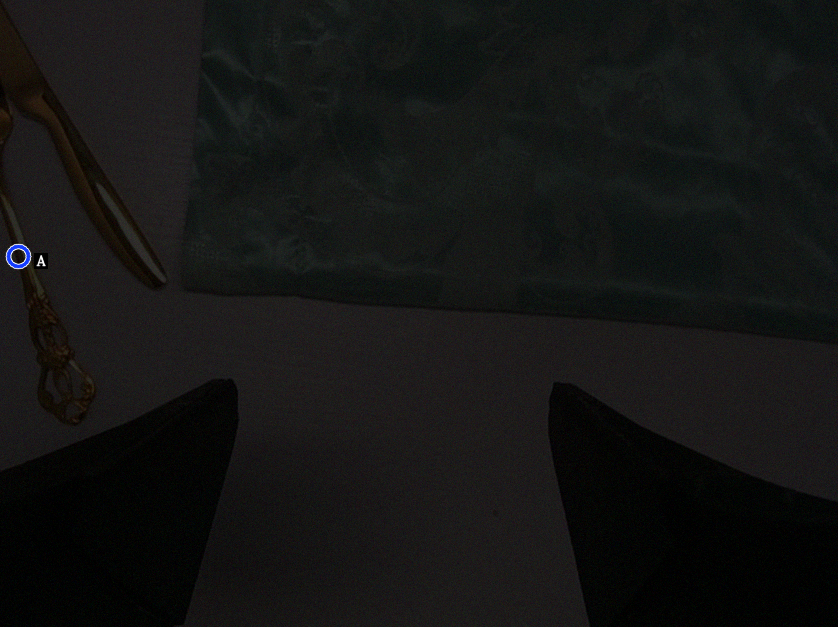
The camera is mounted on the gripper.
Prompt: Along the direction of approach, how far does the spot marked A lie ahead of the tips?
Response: ~11.6 cm

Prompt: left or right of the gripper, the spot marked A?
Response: Left

